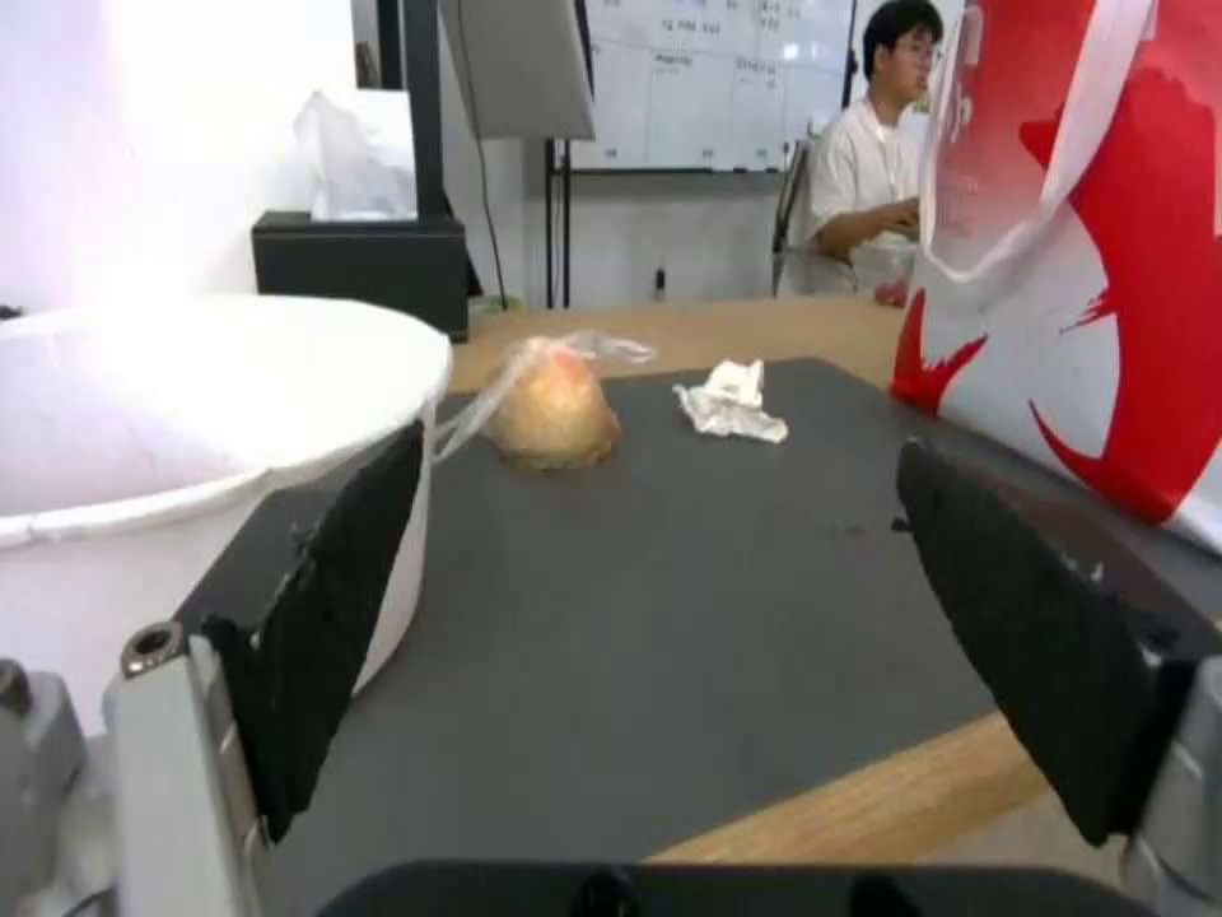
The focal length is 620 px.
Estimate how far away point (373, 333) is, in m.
0.337
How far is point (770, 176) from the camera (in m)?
3.582
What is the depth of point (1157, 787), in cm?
7.3
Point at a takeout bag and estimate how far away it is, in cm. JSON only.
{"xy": [1063, 335], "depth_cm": 40.7}
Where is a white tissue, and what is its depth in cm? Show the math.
Position in the image: (723, 405)
Opposite edges: (693, 425), (762, 398)
Apparent span = sqrt((762 - 693)^2 + (425 - 398)^2) = 74 px
Physical span ≈ 5.4 cm
Distance from the camera = focal length * physical span / apparent span = 620 * 5.4 / 74 = 45.2 cm
